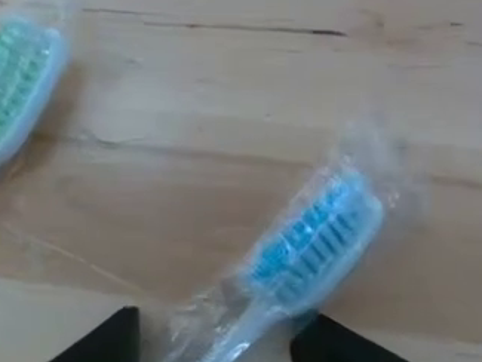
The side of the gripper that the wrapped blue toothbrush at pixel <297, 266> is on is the right.
